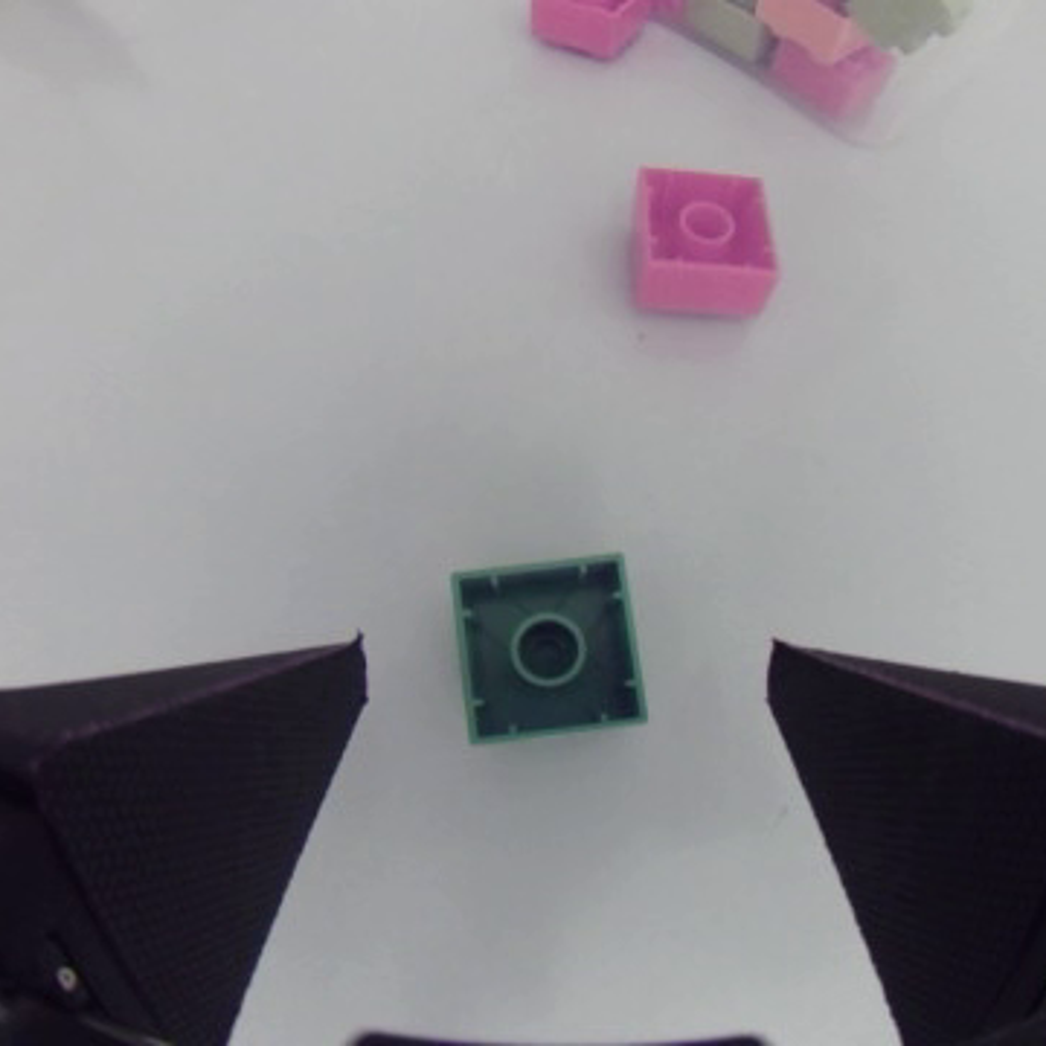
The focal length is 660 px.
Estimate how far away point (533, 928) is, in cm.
11.6
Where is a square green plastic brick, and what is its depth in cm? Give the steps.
Position in the image: (547, 611)
Endpoints: (537, 565), (558, 729)
Size in pixels = sqrt((558 - 537)**2 + (729 - 565)**2) = 165 px
True size ~ 3.1 cm
Depth = focal length * true size / size in pixels = 660 * 3.1 / 165 = 12.4 cm
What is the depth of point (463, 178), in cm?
17.2
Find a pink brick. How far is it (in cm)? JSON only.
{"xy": [701, 213], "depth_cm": 14.8}
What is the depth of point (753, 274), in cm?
14.0
